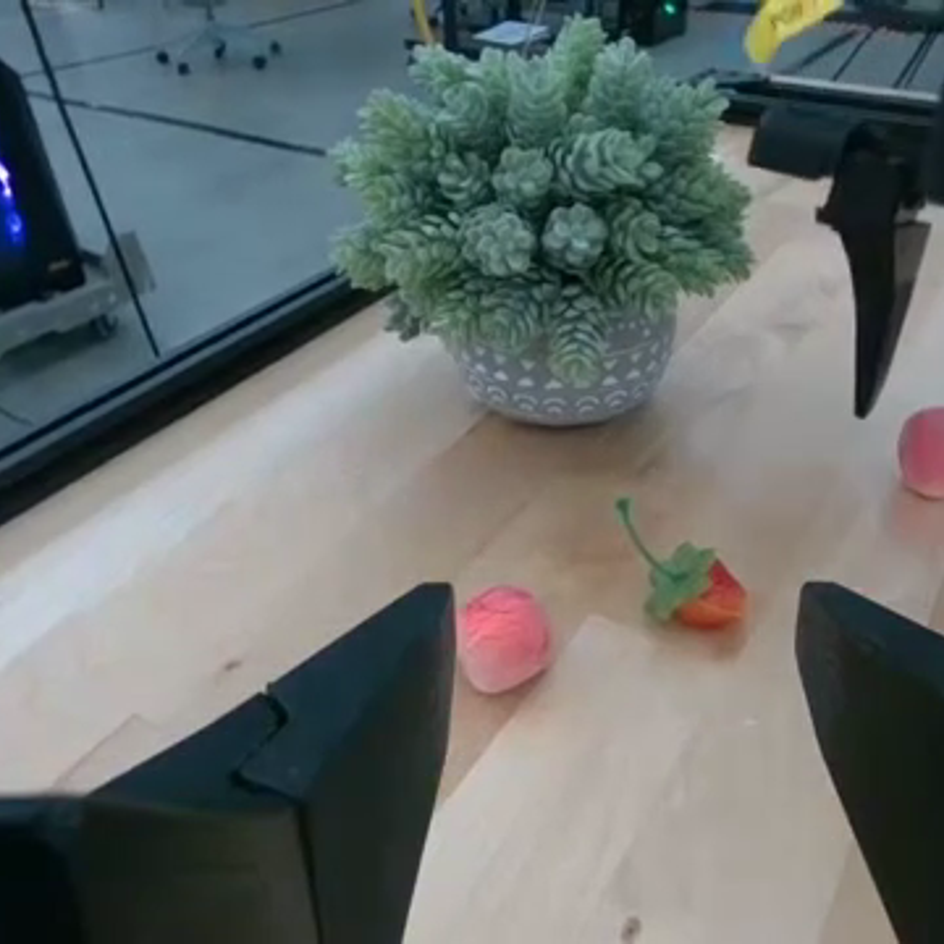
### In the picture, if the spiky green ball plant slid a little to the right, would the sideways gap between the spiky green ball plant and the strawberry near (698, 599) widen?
no

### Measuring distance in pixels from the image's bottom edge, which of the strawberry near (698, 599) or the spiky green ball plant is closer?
the strawberry

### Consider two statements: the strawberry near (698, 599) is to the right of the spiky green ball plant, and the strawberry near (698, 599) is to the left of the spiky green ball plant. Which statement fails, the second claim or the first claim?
the second claim

